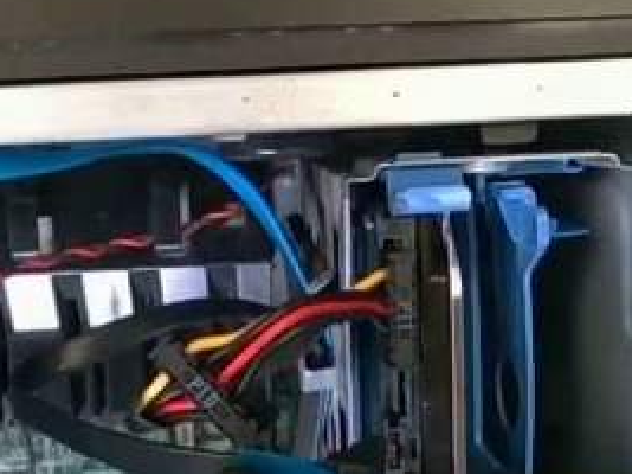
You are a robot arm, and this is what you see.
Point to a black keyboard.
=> no black keyboard in view
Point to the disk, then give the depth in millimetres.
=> (422, 347), 202 millimeters
